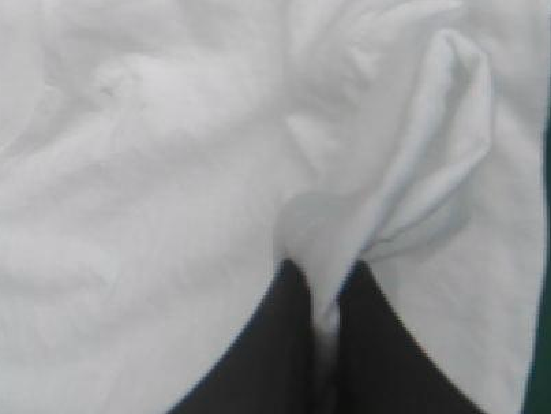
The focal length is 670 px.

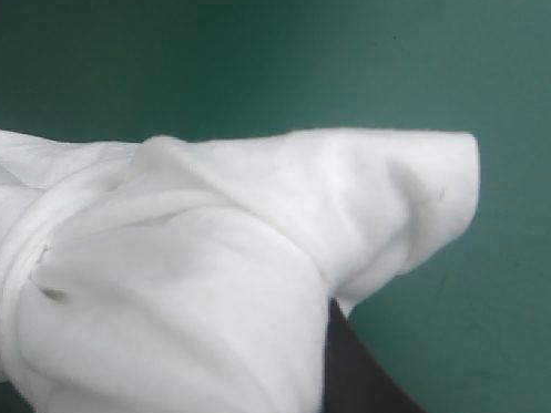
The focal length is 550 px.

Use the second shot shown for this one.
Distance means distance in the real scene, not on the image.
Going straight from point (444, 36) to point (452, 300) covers 0.155 m.
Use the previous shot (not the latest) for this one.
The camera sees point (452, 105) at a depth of 0.157 m.
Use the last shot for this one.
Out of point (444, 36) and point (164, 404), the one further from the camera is point (444, 36).
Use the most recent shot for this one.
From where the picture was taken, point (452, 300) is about 0.279 m away.
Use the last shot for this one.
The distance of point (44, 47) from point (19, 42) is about 0.019 m.
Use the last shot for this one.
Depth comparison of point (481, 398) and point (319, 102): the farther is point (319, 102).
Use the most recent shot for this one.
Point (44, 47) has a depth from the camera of 0.361 m.
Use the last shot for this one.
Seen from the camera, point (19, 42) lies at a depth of 0.365 m.
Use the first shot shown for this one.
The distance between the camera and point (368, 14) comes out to 0.163 m.
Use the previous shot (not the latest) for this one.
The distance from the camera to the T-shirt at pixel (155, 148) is 0.209 m.
